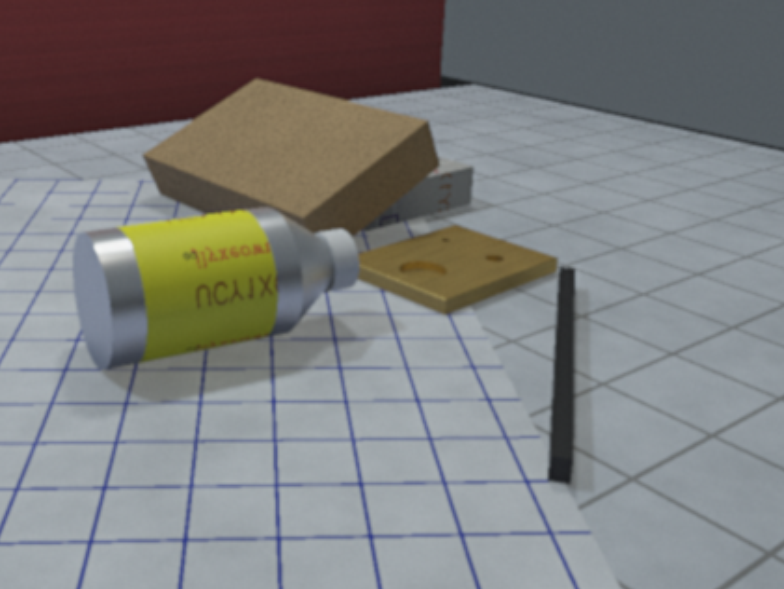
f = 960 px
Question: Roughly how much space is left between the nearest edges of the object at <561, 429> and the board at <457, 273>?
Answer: About 0.012 meters.

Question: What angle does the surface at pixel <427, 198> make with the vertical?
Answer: About 0°.

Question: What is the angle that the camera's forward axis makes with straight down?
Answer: About 68°.

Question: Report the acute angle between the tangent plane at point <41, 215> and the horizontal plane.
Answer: About 0°.

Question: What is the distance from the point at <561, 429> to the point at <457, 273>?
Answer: About 0.171 meters.

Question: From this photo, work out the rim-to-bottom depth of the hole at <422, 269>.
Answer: About 0.005 meters.

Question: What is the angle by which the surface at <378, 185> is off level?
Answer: About 90°.

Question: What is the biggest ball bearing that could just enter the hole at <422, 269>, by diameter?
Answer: About 0.027 meters.

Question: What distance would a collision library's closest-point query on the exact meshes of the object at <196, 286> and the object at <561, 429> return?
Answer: About 0.099 meters.

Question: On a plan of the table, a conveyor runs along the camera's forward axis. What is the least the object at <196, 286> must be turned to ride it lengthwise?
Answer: About 56°.

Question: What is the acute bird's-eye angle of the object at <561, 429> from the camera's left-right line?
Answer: About 80°.

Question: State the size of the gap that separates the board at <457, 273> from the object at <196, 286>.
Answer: About 0.041 meters.

